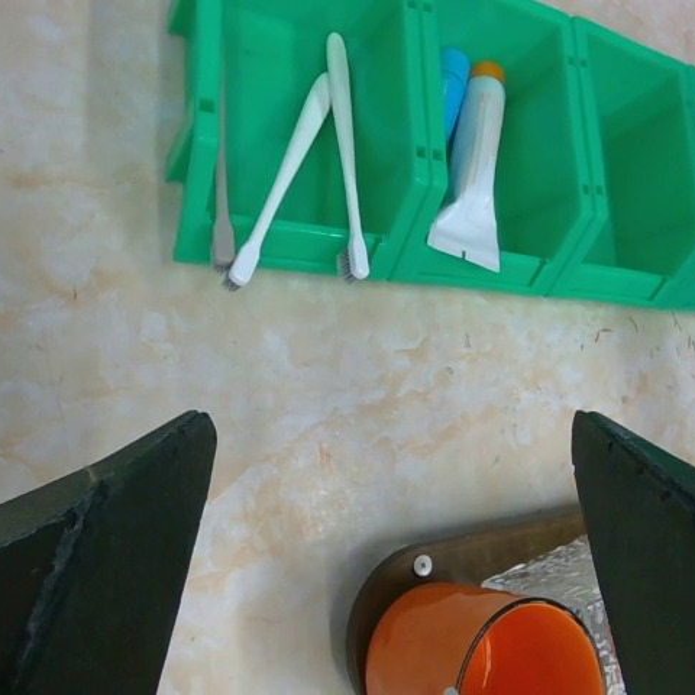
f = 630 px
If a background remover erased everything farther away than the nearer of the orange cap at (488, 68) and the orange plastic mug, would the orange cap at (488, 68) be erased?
yes
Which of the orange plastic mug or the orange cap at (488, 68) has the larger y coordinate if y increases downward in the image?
the orange plastic mug
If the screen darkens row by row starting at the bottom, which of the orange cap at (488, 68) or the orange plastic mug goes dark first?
the orange plastic mug
